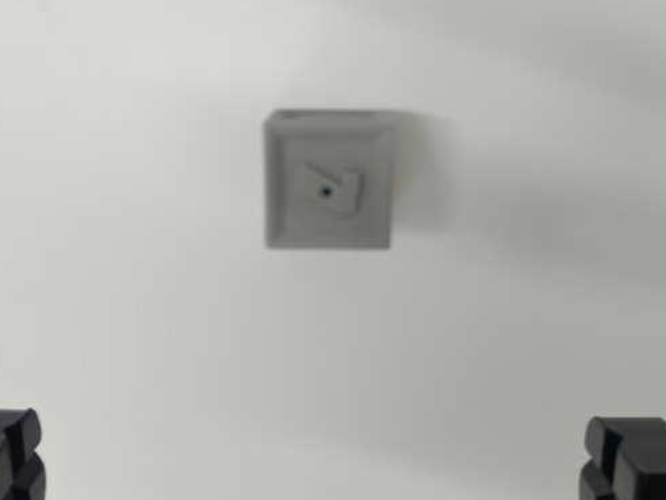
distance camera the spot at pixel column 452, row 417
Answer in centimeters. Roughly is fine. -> 37 cm
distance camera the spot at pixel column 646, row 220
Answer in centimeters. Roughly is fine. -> 34 cm
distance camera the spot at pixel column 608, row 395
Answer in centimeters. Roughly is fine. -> 37 cm
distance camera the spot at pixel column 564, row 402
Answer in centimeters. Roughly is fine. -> 37 cm
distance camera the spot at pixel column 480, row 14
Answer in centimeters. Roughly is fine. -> 32 cm
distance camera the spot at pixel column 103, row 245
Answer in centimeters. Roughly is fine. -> 35 cm
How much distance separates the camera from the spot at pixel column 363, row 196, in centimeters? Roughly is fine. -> 29 cm
